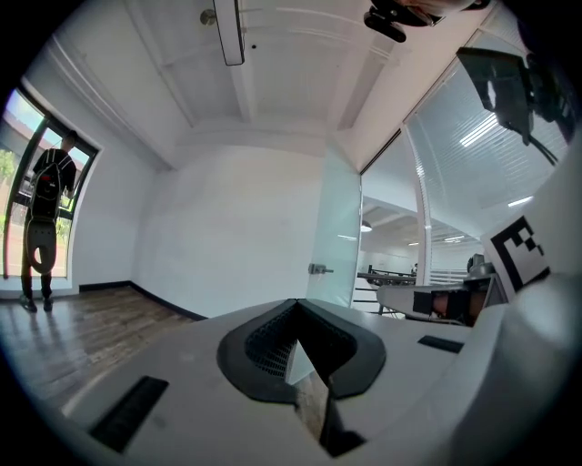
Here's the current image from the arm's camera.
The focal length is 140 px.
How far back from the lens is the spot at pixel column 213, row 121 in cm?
197
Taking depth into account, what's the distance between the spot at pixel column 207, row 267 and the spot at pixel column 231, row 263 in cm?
32
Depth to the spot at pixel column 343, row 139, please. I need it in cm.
207
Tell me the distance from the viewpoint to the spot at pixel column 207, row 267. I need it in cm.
150
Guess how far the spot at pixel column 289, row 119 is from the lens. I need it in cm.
204
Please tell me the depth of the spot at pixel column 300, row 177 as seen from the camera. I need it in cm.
176
